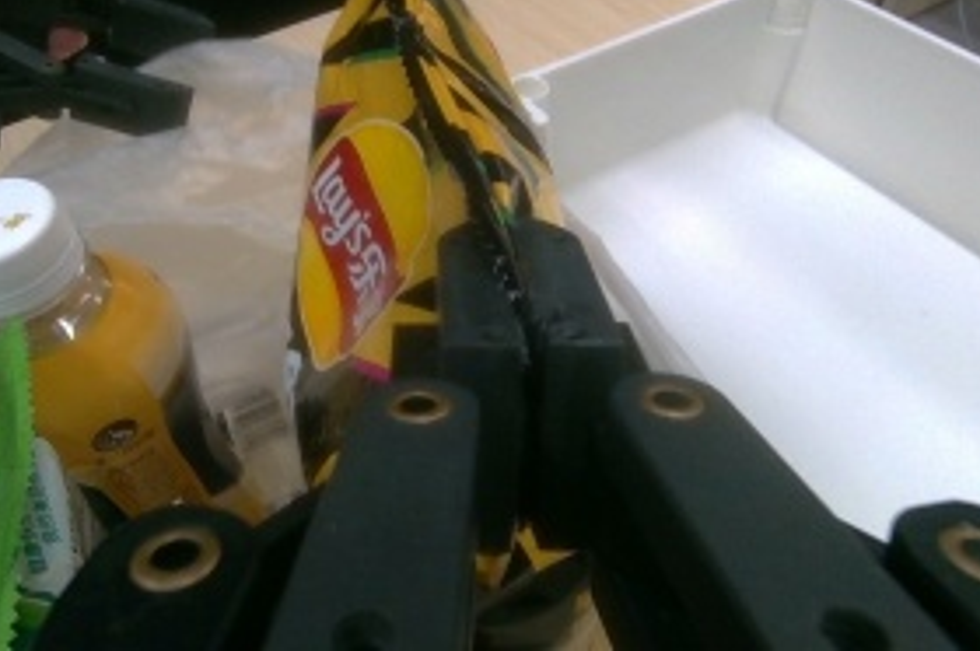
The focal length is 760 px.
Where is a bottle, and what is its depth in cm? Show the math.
Pixel: (127, 425)
Edges: (40, 436), (159, 285)
Span in the image = √((159 - 40)² + (436 - 285)²) = 192 px
Actual span ≈ 4.6 cm
Depth = focal length × actual span / span in the image = 760 × 4.6 / 192 = 18.2 cm
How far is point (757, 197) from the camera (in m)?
0.40
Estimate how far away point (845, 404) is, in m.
0.31
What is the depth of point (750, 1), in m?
0.39
